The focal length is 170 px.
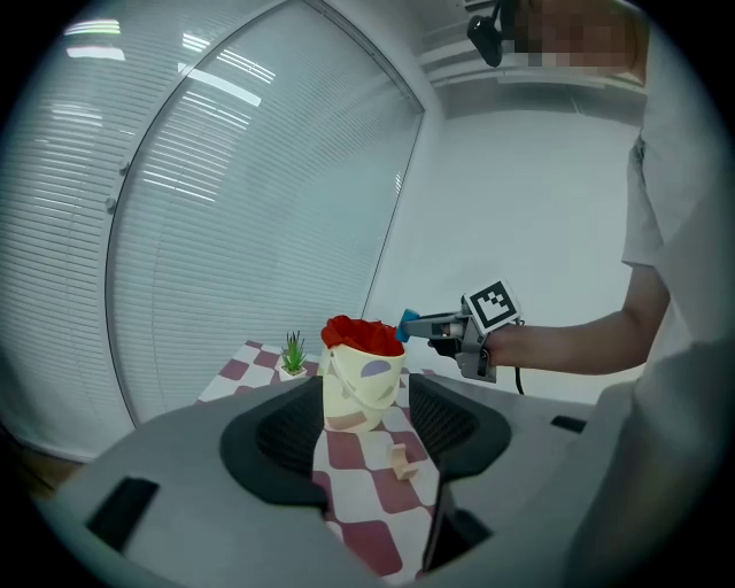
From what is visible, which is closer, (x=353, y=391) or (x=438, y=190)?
(x=353, y=391)

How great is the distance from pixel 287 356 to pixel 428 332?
1.091ft

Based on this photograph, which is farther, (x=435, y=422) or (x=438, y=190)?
(x=438, y=190)

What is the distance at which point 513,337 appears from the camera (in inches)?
8.26

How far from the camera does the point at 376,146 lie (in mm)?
729

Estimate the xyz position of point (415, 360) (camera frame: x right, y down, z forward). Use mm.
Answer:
(267, 382, 939)

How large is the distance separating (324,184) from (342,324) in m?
0.575

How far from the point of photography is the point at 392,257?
39.32 inches

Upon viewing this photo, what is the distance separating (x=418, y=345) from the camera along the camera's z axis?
0.953 meters

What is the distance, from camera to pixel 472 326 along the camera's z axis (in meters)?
0.231

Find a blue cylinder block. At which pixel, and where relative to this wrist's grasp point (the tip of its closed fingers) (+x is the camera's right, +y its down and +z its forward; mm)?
(401, 334), offset (55, 26, 213)

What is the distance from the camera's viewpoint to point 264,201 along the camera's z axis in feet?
1.638

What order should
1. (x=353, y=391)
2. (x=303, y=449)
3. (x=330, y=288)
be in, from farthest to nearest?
(x=330, y=288), (x=353, y=391), (x=303, y=449)

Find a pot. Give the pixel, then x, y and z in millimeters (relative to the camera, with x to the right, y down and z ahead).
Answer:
(294, 354), at (-178, 146, 386)

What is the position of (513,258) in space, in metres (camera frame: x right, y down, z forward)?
(0.719, -0.171, 0.701)

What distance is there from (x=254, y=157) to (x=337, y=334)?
624mm

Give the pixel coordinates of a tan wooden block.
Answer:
(402, 459)

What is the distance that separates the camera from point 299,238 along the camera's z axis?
625 millimetres

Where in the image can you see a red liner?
(365, 337)

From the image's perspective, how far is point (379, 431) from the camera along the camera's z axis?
1.058ft

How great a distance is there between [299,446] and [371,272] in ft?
2.977
